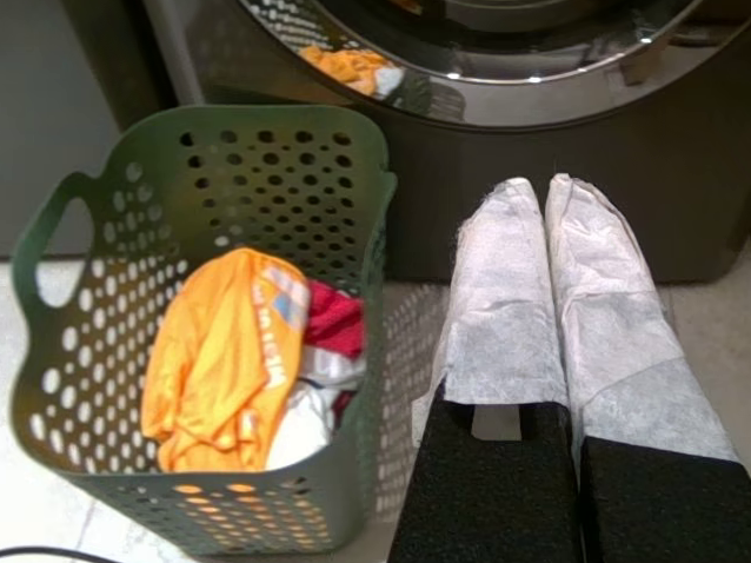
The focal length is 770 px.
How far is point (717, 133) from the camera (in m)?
0.77
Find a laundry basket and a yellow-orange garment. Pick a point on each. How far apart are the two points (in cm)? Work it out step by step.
Laundry basket: at (265, 178), depth ≈ 80.7 cm
Yellow-orange garment: at (223, 366), depth ≈ 74.9 cm
Gap in the image plane ≈ 19.0 cm
Depth gap = 80.7 - 74.9 = 5.8 cm
Straight-line distance = √(gap in the image plane² + depth gap²) = √(19.0² + 5.8²) = 19.9 cm
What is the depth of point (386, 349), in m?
0.91
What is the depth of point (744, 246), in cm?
101.0
